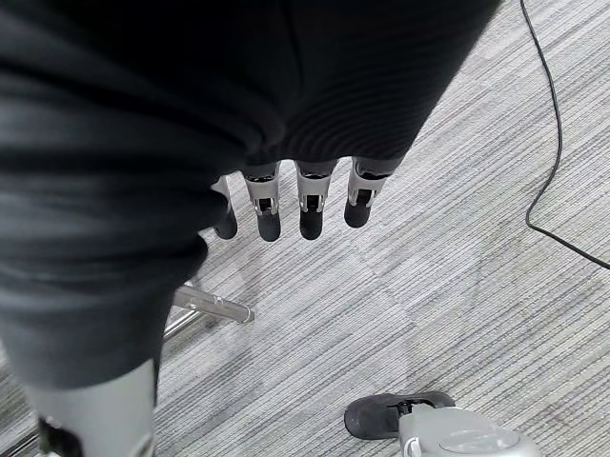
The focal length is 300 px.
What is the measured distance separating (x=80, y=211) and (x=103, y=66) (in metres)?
0.025

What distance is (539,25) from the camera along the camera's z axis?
1.978 feet

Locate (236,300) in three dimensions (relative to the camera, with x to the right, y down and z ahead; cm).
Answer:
(-12.6, 13.4, 70.5)

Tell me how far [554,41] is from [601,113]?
0.583 ft

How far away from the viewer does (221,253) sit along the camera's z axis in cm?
74.3

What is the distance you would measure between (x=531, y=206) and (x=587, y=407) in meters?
0.345

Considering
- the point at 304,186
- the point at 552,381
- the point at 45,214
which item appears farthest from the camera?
the point at 552,381

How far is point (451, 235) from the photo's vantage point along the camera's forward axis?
22.97 inches

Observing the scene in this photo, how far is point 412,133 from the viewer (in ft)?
0.284

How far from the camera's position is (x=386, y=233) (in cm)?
62.1

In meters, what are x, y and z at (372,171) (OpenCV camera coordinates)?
(0.033, -0.029, 0.123)

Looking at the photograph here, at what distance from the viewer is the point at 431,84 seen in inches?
2.64

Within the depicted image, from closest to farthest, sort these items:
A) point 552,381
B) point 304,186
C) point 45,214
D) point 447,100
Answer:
1. point 45,214
2. point 304,186
3. point 552,381
4. point 447,100

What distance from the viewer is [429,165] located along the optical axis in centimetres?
62.0

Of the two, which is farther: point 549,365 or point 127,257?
point 549,365

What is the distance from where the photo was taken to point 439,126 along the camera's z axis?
62.9cm

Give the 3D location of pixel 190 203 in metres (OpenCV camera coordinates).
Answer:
(-0.021, -0.009, 0.064)

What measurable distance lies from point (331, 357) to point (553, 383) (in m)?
0.373

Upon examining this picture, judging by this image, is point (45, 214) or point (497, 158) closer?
point (45, 214)

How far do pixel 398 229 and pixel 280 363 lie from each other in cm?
37.3

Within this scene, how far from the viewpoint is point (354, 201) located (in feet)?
0.528

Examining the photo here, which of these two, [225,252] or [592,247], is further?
[225,252]

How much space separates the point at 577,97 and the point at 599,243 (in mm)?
279
